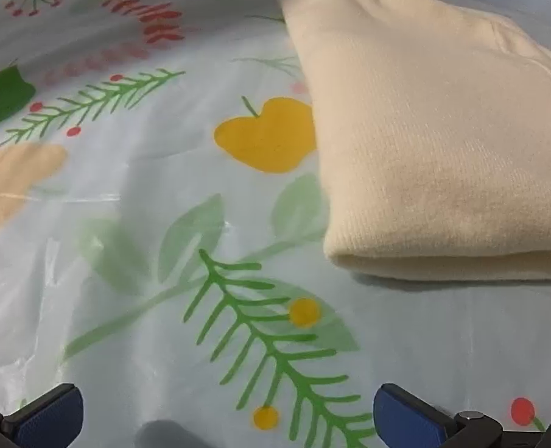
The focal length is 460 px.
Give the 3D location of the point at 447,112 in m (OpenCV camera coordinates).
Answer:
(0.081, -0.053, 0.199)

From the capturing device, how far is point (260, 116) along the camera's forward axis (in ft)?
0.882

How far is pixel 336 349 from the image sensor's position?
176 millimetres

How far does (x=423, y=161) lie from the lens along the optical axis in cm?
18.0

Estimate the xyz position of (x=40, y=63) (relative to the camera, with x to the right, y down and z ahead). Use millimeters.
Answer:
(-185, -136, 319)

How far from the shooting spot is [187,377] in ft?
0.546

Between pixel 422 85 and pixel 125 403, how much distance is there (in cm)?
19.9

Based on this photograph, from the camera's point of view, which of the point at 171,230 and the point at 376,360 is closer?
the point at 376,360

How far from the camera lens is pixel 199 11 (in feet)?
1.162

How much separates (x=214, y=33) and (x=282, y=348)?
0.258 m

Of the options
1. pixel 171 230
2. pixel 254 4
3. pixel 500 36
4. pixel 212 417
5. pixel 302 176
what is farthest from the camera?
pixel 254 4

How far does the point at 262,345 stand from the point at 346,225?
5.8 centimetres

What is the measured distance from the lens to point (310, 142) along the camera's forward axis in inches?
9.98

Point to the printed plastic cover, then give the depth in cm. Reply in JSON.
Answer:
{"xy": [127, 264], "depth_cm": 19.6}

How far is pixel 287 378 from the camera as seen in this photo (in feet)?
0.554

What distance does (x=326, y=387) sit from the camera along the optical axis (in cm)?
16.6

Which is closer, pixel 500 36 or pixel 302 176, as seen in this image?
pixel 302 176

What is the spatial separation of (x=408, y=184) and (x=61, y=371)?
0.524ft
